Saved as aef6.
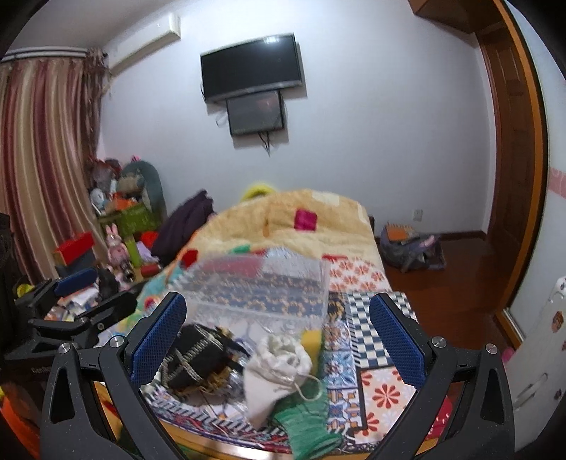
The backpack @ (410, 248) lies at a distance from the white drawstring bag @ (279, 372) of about 1.4 m.
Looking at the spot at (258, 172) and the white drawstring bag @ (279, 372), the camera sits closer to the white drawstring bag @ (279, 372).
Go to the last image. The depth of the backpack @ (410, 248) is 1.2 m.
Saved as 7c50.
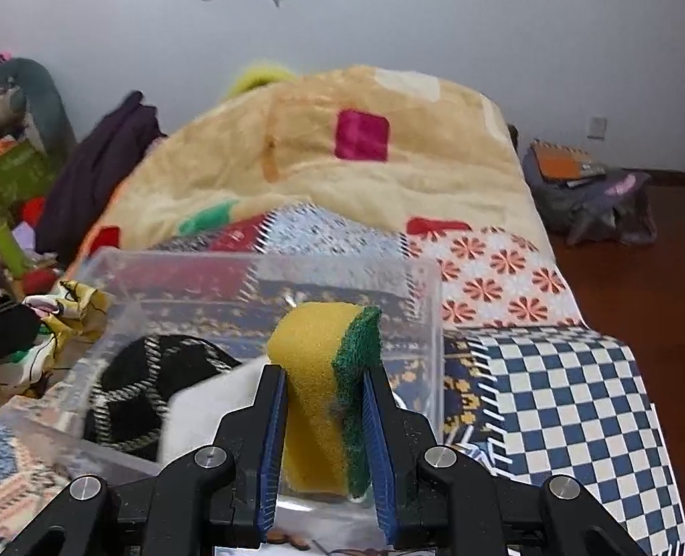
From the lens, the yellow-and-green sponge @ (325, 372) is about 0.1 m away.
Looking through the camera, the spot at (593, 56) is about 1.2 m away.
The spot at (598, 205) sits 1.1 m from the camera.
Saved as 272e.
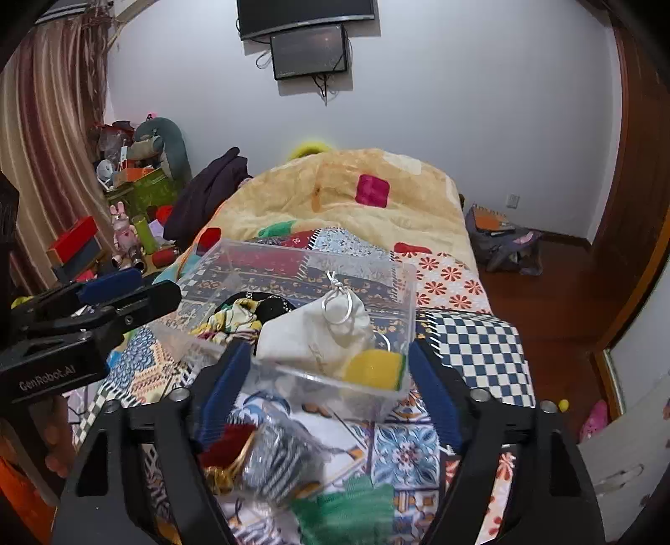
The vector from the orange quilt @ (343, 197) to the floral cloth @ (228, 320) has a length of 0.5 m.
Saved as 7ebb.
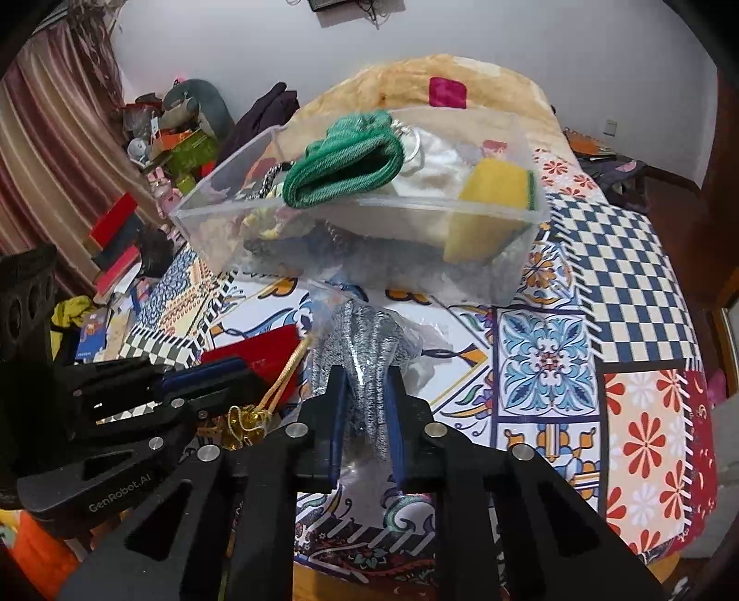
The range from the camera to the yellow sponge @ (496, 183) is 0.1 m.
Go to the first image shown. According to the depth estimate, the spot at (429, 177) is 1.4 m from the camera.
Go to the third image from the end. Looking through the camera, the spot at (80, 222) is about 0.7 m away.
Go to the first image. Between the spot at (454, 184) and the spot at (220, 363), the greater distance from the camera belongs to the spot at (454, 184).
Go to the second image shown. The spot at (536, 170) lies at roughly 1.2 m from the camera.
